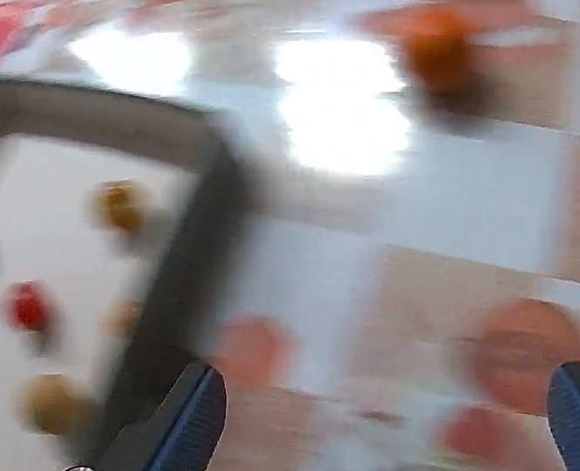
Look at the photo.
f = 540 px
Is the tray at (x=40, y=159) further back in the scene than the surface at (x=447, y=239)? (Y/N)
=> Y
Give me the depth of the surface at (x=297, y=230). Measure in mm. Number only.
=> 221
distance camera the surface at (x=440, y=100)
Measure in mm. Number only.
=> 221
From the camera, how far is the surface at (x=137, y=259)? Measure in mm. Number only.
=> 240
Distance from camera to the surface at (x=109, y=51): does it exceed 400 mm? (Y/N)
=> N
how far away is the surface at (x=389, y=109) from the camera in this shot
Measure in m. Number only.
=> 0.228
